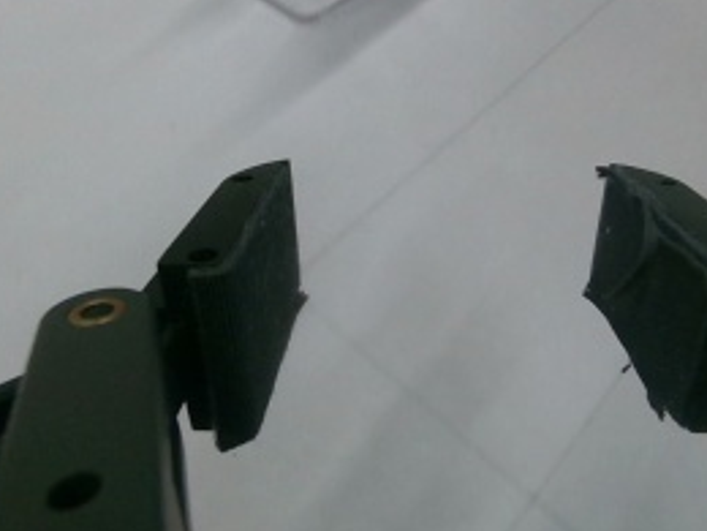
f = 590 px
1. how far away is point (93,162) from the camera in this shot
Along the camera's viewing axis, point (93,162) is 21.2 cm out.
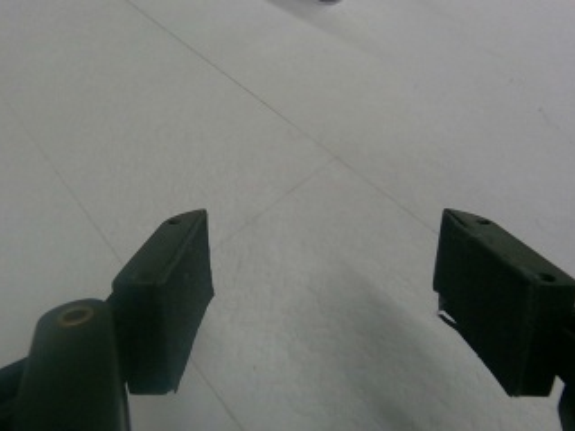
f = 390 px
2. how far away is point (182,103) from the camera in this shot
Along the camera's viewing axis, point (182,103) is 19.2 cm out.
